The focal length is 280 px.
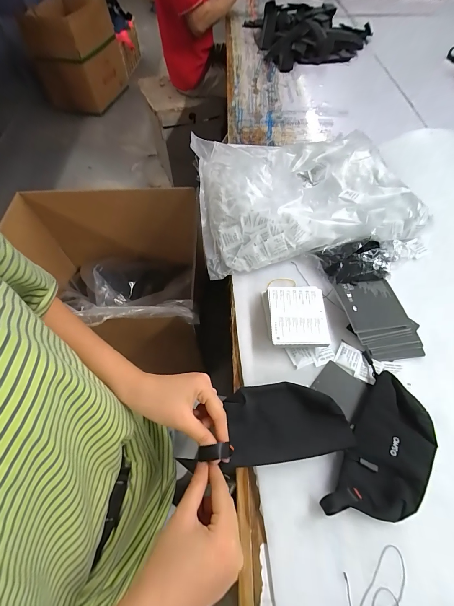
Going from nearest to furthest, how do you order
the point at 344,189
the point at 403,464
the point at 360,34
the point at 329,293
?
the point at 403,464 < the point at 329,293 < the point at 344,189 < the point at 360,34

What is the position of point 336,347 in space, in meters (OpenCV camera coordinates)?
(0.186, 0.075, 0.475)

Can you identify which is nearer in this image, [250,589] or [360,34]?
[250,589]

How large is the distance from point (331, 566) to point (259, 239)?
1.587ft

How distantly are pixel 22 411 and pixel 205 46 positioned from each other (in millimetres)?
1930

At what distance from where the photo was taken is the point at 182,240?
1012mm

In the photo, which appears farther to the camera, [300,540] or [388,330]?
[388,330]

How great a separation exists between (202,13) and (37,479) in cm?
197.2

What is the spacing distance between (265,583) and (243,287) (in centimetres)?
42.0

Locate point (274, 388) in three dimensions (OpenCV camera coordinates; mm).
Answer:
(66, 119, 390)

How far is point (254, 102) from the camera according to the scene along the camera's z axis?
1011 mm

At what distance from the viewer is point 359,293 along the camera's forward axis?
50.5 cm

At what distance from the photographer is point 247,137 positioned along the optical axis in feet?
2.777

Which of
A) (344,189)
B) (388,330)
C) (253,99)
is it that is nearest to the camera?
(388,330)

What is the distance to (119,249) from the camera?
112.4 cm

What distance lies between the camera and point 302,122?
912 millimetres

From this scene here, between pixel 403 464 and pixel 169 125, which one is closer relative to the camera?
pixel 403 464

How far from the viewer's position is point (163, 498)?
1.317 ft

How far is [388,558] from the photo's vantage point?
33.9cm

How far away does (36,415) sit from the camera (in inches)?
7.91

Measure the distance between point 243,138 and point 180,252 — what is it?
0.440 meters

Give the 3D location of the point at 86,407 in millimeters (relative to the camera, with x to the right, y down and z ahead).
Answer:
(-125, 93, 249)

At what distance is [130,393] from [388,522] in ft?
1.186
